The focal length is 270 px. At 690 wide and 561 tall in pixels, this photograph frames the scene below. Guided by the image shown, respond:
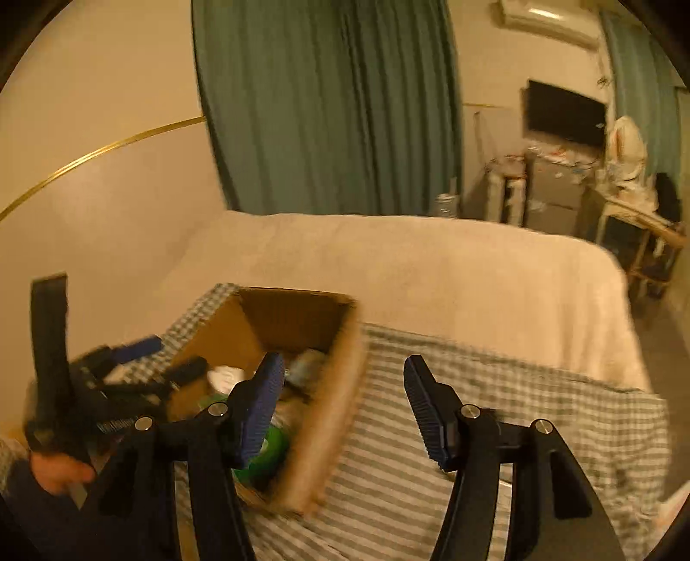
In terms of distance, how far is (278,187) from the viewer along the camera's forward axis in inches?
54.32

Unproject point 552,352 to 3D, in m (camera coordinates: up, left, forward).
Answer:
(-0.113, -0.368, 0.355)

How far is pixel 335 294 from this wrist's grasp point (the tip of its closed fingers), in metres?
0.23

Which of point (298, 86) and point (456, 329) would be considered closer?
point (456, 329)

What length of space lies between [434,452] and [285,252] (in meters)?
0.65

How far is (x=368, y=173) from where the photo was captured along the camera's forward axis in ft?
7.48

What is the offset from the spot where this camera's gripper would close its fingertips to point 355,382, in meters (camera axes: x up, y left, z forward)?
(-0.083, -0.012, 0.194)

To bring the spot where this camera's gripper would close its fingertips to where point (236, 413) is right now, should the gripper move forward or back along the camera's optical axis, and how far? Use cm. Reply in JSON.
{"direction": "back", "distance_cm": 5.4}

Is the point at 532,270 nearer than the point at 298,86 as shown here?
Yes

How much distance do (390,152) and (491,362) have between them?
2.21 metres

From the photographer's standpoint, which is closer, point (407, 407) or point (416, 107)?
point (407, 407)

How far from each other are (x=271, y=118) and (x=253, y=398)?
1.50 m

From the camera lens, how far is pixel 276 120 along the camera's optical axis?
4.003ft

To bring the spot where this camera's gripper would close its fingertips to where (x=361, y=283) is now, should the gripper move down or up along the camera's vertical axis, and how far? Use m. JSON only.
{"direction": "up", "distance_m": 0.048}

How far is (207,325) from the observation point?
1.195 feet

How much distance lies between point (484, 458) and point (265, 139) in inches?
58.31

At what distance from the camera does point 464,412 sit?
7.4 cm

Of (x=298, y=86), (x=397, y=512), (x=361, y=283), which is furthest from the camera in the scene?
(x=298, y=86)

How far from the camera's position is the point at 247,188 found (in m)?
1.16

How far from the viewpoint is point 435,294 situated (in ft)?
1.58

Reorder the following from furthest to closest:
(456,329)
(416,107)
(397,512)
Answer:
(416,107) > (456,329) > (397,512)

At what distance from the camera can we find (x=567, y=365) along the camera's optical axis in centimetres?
32.8

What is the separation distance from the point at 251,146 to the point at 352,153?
1182 millimetres

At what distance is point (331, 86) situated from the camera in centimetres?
157.4

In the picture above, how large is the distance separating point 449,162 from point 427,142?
0.818 feet

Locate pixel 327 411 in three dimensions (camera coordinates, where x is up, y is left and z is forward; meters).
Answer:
(-0.121, 0.016, 0.243)

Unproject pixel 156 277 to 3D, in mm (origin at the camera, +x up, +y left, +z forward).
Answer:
(40, 685, 795)
